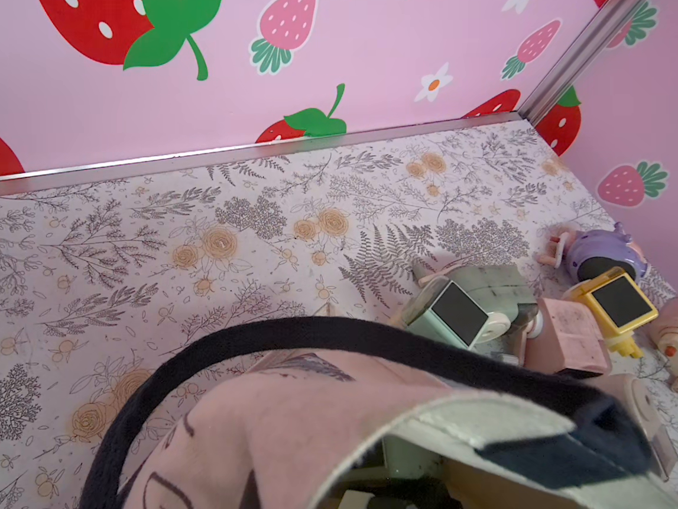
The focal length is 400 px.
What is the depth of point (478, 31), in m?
0.53
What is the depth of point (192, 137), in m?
0.48
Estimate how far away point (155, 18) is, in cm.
36.0
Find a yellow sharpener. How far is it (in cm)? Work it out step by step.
Location: (620, 307)
Edges: (599, 328), (641, 291)
Size in the image = √((641 − 599)² + (328 − 291)²) = 56 px
Real size ≈ 5.6 cm
Depth = focal length × real size ÷ size in the image = 400 × 5.6 ÷ 56 = 40.0 cm
